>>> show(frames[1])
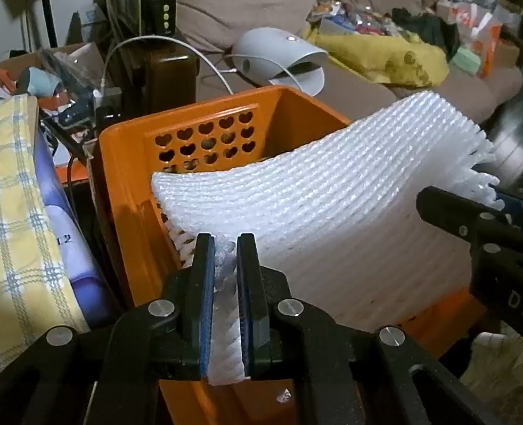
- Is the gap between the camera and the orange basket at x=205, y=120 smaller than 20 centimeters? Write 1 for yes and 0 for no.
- 0
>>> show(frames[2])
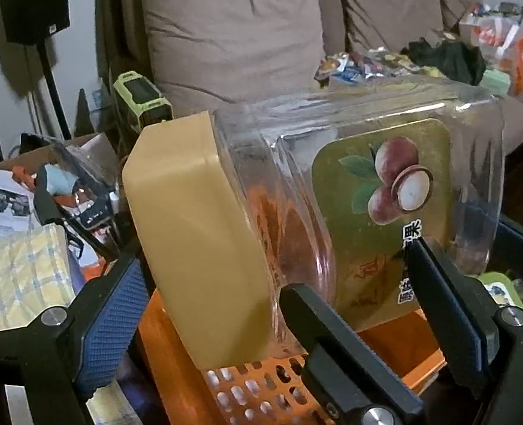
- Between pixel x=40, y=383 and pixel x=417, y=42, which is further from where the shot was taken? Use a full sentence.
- Comparing pixel x=40, y=383 and pixel x=417, y=42, the more distant object is pixel x=417, y=42.
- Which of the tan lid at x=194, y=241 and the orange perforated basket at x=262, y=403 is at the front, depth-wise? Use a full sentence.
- The nearer to the camera, of the tan lid at x=194, y=241 and the orange perforated basket at x=262, y=403, is the tan lid.
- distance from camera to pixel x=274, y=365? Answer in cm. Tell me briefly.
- Pixel x=274, y=365 is at a depth of 37.8 centimeters.
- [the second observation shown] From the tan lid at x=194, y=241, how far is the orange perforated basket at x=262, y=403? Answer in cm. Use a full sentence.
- The distance of the tan lid at x=194, y=241 from the orange perforated basket at x=262, y=403 is about 31.6 centimeters.
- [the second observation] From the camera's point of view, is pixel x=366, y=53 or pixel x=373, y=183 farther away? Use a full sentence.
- From the camera's viewpoint, the farther of pixel x=373, y=183 and pixel x=366, y=53 is pixel x=366, y=53.
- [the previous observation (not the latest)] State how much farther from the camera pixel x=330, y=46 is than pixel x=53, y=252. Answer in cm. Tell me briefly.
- The extra depth of pixel x=330, y=46 over pixel x=53, y=252 is 60.5 centimeters.
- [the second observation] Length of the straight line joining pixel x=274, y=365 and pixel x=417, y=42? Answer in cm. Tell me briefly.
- Pixel x=274, y=365 and pixel x=417, y=42 sit about 114.8 centimeters from each other.
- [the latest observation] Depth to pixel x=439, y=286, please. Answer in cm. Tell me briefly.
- The distance from the camera to pixel x=439, y=286 is 8.8 centimeters.
